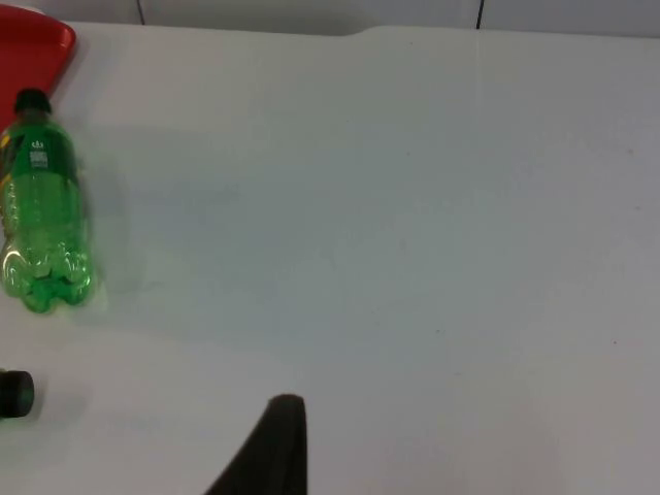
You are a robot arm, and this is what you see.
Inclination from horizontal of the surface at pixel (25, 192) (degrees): 10
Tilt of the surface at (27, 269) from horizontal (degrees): 38
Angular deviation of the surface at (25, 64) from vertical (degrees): 89
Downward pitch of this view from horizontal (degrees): 49
